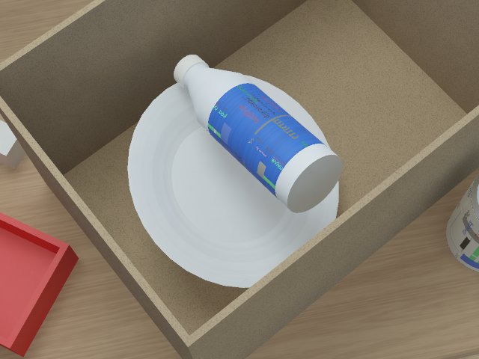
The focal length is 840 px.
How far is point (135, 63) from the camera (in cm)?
76.5
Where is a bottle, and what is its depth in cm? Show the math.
Pixel: (260, 134)
Edges: (231, 153), (275, 103)
Span in the image = sqrt((275 - 231)^2 + (153 - 103)^2) = 67 px
Actual span ≈ 5.5 cm
Depth = focal length * actual span / span in the image = 840 * 5.5 / 67 = 69.0 cm
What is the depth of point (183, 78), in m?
0.742
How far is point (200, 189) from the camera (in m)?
0.759
